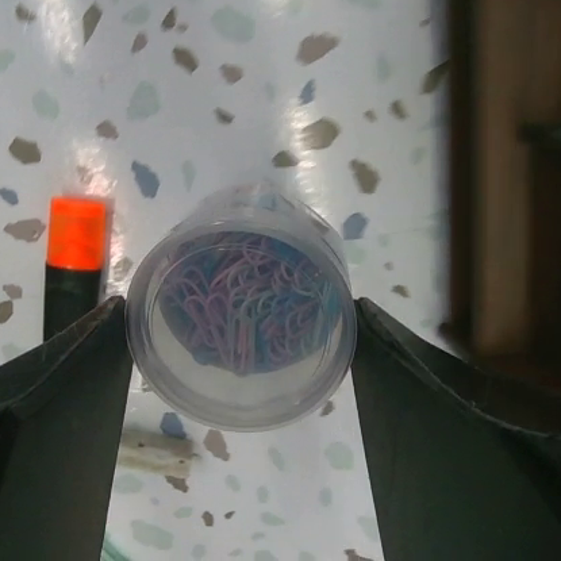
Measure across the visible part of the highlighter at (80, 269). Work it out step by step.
Real span ~ 2.7 cm
Endpoints: (46, 267), (103, 272)
Apparent span = sqrt((103 - 46)**2 + (272 - 267)**2) = 57 px
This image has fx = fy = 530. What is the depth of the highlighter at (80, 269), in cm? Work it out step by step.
Depth = focal length * real span / apparent span = 530 * 2.7 / 57 = 25.1 cm
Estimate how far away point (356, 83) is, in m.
0.26
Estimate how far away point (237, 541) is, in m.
0.31
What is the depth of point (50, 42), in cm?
25.2
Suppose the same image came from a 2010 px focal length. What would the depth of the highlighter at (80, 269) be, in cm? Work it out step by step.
Depth = focal length * real span / apparent span = 2010 * 2.7 / 57 = 95.2 cm
